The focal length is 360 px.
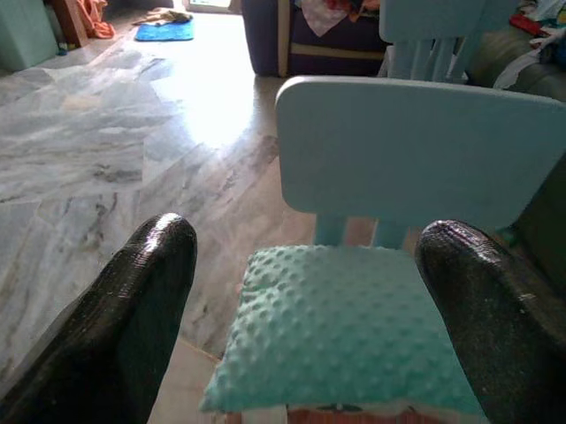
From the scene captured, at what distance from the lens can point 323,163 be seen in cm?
50.2

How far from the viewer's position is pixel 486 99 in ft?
1.45

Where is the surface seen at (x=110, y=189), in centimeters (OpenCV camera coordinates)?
(-64.3, -7.6, 129.9)

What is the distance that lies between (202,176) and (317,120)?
97.6 centimetres

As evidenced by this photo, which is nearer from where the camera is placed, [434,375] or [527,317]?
[527,317]

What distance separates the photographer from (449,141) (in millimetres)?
472

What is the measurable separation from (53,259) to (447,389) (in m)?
1.11

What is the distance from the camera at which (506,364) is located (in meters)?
0.07

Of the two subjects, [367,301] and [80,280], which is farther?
[80,280]

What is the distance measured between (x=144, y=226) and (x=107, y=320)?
0.03 metres

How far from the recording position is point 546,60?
3.637 ft

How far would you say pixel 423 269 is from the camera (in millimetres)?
102

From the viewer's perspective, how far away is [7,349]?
0.87m

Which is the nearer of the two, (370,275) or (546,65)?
(370,275)

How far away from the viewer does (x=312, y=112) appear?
463 millimetres

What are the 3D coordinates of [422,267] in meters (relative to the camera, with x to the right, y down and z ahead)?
(0.038, 0.016, 0.102)

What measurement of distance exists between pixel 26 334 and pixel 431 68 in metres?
1.50

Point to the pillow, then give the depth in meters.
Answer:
(340, 336), 0.398 meters
